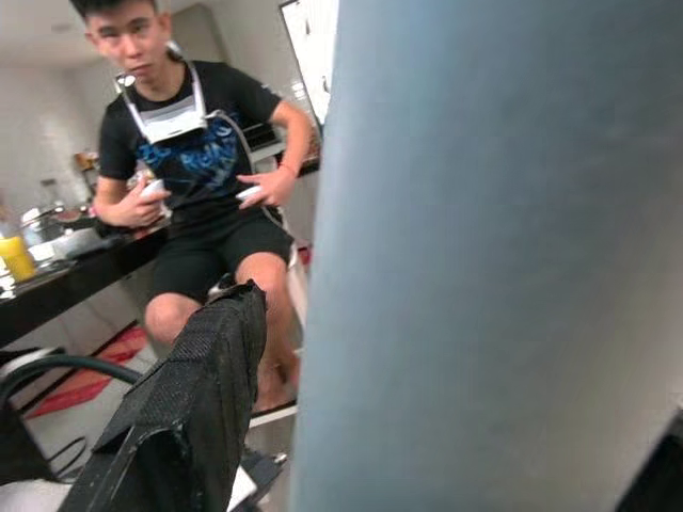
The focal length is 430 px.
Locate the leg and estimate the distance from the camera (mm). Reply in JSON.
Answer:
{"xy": [512, 267], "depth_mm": 49}

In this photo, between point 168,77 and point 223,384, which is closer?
point 223,384

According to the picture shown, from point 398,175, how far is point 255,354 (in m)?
0.064

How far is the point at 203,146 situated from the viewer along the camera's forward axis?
3.844ft

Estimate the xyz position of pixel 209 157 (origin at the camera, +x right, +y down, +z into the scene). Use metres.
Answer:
(-0.357, -0.256, 1.180)

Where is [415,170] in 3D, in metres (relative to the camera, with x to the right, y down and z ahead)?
(0.008, -0.009, 0.049)

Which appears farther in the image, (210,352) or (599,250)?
(210,352)

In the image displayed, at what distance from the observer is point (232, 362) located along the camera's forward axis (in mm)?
81

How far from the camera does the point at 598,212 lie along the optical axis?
4.7 cm

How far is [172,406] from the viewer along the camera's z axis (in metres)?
0.066

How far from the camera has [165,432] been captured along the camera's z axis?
62 millimetres

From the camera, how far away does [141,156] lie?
3.829 ft

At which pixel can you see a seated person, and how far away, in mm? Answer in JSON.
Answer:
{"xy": [204, 161], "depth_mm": 1181}

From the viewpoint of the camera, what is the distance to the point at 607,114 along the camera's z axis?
0.045 metres

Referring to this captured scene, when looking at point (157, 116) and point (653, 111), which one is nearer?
point (653, 111)

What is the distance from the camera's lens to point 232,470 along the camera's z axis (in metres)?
0.081

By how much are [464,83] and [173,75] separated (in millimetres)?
1183

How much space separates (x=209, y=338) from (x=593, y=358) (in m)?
0.060

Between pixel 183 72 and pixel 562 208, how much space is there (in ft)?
3.996
